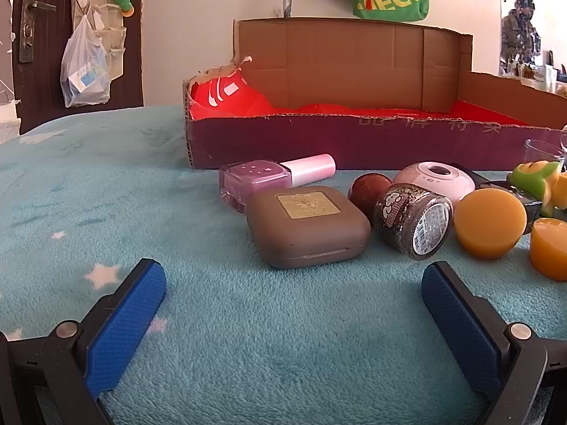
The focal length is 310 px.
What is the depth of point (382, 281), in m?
0.112
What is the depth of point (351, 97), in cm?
45.8
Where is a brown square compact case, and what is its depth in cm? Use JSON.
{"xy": [298, 227], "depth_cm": 12.0}
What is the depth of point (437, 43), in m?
0.421
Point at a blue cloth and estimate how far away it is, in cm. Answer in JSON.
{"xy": [265, 382], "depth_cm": 7.1}
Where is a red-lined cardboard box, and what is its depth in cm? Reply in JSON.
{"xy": [346, 70], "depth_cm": 44.5}
